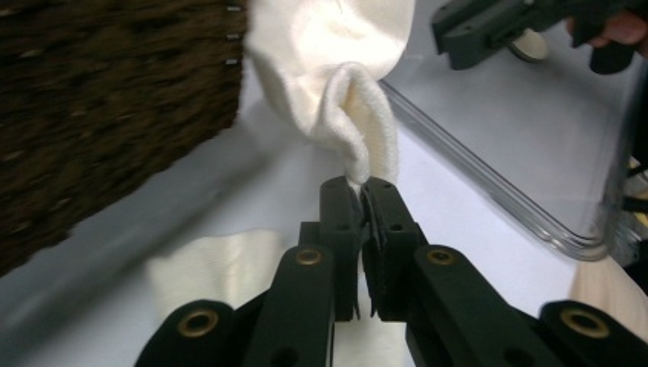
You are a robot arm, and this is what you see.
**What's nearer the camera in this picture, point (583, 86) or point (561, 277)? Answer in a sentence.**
That would be point (561, 277).

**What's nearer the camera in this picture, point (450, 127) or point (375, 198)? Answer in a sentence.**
That would be point (375, 198).

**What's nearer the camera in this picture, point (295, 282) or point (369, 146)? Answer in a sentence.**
That would be point (295, 282).

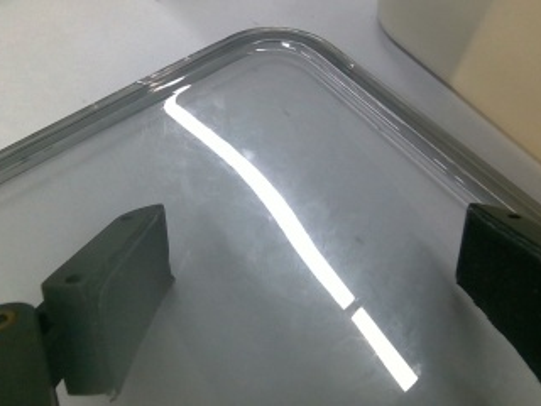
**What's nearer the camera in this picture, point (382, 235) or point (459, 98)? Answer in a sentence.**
That would be point (382, 235).

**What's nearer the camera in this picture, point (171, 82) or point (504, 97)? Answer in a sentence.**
That would be point (504, 97).

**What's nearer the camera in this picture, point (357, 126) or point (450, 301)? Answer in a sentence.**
That would be point (450, 301).

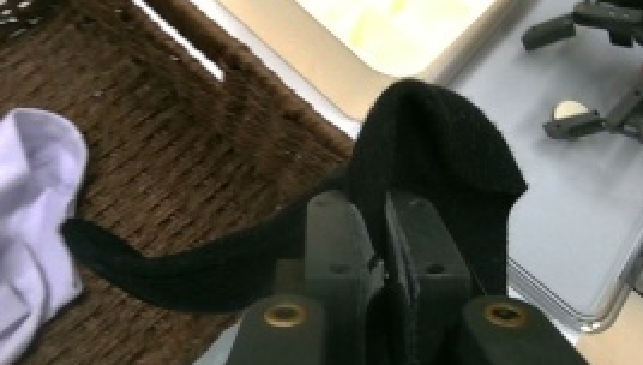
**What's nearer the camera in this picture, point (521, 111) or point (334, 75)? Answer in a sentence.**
That would be point (334, 75).

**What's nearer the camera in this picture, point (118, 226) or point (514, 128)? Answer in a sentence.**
That would be point (118, 226).

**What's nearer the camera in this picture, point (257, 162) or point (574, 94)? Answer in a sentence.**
That would be point (257, 162).

